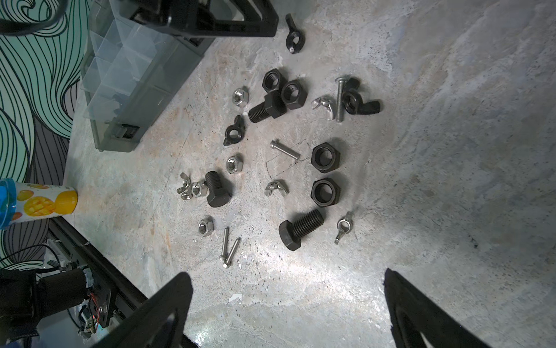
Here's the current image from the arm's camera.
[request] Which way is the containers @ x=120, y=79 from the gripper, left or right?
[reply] left
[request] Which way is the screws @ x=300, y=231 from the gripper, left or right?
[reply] right
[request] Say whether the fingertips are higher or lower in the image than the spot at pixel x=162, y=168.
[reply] lower
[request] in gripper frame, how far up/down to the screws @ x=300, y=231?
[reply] 4 cm down
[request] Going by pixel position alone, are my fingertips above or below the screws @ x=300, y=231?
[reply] below
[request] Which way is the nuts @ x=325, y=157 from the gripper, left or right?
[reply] right
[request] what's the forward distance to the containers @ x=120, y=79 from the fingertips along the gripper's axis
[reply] 27 cm
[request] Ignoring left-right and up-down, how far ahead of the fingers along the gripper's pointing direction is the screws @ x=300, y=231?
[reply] 8 cm
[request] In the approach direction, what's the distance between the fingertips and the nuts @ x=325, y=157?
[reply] 11 cm
